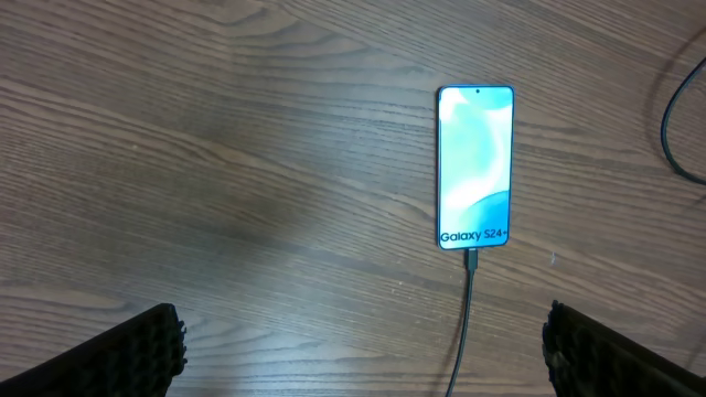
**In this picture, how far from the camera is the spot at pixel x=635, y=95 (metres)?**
0.369 metres

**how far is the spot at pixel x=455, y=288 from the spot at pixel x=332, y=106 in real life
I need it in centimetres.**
22.2 centimetres

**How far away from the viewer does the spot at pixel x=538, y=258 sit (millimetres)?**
383 millimetres

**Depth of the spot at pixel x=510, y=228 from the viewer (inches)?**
14.6 inches

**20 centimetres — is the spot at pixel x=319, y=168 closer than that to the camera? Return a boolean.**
false

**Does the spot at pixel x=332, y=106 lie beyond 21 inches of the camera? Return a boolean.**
false

